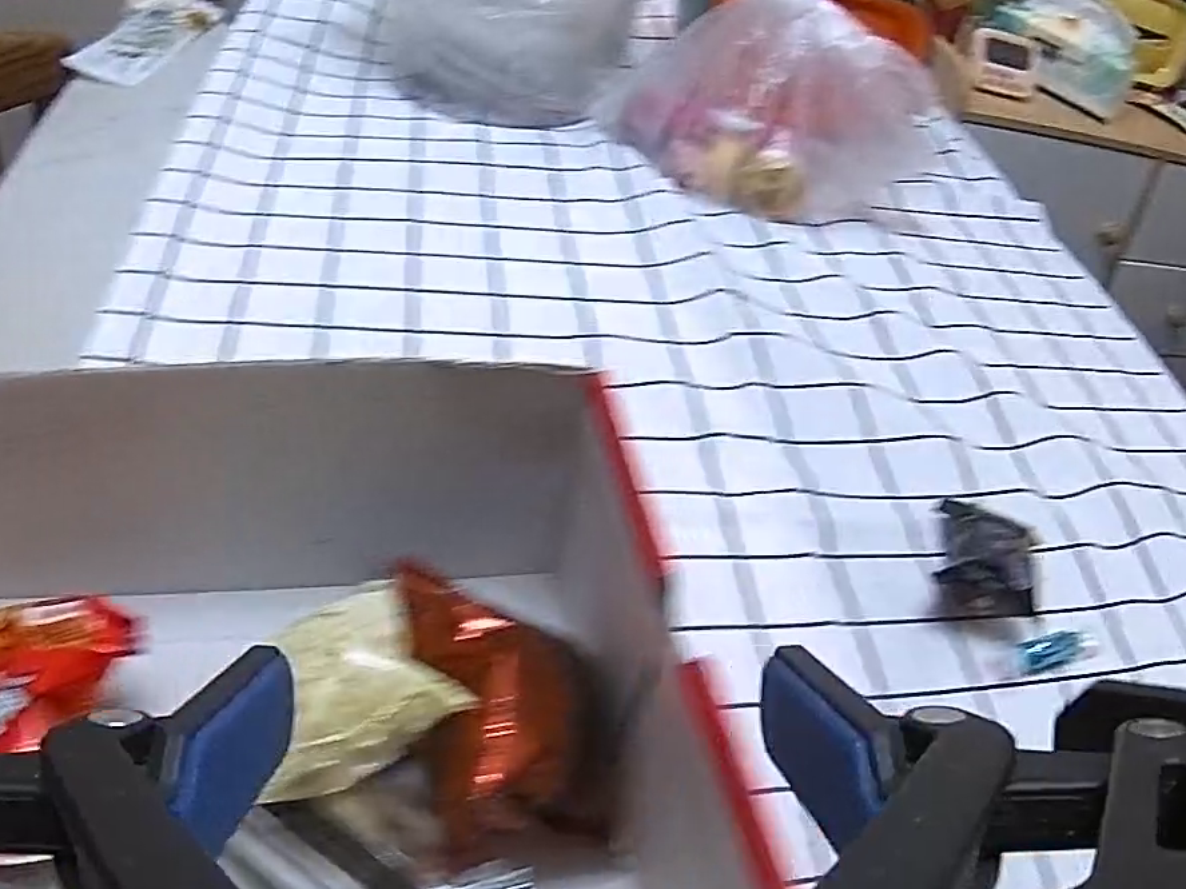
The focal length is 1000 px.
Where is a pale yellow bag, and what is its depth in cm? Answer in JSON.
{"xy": [367, 685], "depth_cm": 27.3}
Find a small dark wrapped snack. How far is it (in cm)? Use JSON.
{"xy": [989, 558], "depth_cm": 40.1}
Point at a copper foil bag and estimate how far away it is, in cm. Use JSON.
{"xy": [514, 712], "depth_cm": 28.7}
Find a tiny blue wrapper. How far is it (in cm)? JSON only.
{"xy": [1055, 648], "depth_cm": 39.6}
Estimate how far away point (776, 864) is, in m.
0.21
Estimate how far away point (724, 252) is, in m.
0.63
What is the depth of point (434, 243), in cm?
59.0
